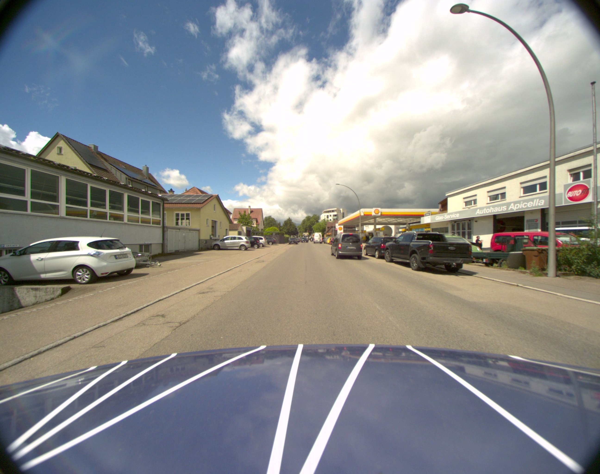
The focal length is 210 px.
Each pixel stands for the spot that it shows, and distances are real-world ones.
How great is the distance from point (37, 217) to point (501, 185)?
107 feet

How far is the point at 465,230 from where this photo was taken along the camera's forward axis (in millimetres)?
27501

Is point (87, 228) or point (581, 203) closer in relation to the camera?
point (87, 228)

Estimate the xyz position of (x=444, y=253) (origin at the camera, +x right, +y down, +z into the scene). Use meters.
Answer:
(5.80, 0.57, 8.52)

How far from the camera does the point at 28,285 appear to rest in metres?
7.48

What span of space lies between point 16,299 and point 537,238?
72.5 feet

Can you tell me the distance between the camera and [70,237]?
9.89 metres

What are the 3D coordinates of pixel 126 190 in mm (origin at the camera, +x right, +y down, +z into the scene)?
(-10553, -2941, 12715)

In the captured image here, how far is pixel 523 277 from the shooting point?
8.56m

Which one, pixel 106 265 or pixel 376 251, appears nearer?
pixel 106 265

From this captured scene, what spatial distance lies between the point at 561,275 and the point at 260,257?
16.3 meters

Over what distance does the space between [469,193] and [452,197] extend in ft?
9.39

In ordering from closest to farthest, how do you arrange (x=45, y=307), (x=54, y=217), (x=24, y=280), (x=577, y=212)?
(x=45, y=307) → (x=24, y=280) → (x=54, y=217) → (x=577, y=212)

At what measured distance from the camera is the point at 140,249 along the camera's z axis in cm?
1426

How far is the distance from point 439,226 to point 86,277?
36.6 metres

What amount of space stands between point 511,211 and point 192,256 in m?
27.2

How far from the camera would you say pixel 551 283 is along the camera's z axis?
7.43 meters

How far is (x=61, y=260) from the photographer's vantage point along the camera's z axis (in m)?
6.68

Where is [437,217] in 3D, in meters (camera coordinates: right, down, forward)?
(18.36, -2.98, 28.31)

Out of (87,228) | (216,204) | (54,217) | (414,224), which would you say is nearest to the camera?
(54,217)

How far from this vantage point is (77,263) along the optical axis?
6699mm

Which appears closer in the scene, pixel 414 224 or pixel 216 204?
pixel 216 204

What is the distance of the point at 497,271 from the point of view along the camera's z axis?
9.88 metres
